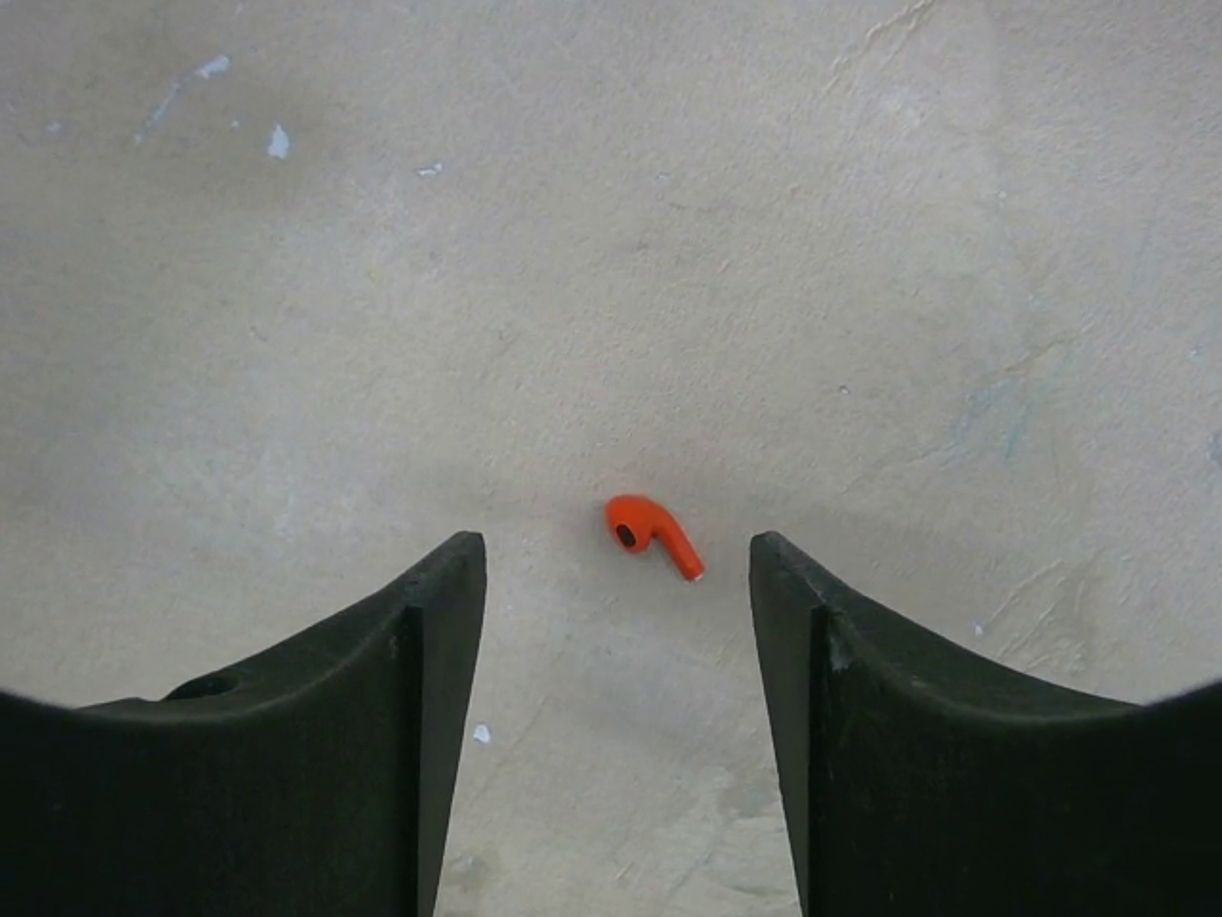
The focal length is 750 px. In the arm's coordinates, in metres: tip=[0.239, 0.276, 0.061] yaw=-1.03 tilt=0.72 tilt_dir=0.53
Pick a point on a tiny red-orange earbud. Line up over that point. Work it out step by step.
Tiny red-orange earbud: at (638, 516)
Going straight down, the gripper lands at: (618, 494)
Offset right in the picture ~ 0.005 m
Offset up in the picture ~ -0.007 m
Picture right, in the arm's axes = (cos(yaw), sin(yaw)) = (cos(-1.03), sin(-1.03)) = (0.515, -0.857)
Picture up, in the arm's axes = (-sin(yaw), cos(yaw)) = (0.857, 0.515)
Move = offset right * picture right + offset up * picture up = 0.005 * (0.515, -0.857) + (-0.007) * (0.857, 0.515) = (-0.003, -0.008) m
Goal = tip + move = (0.239, 0.276) + (-0.003, -0.008) = (0.236, 0.268) m
Length of the move = sqrt((-0.003)**2 + (-0.008)**2) = 0.009 m
Lined up already (within 0.02 m)? 0.009 < 0.02, so yes
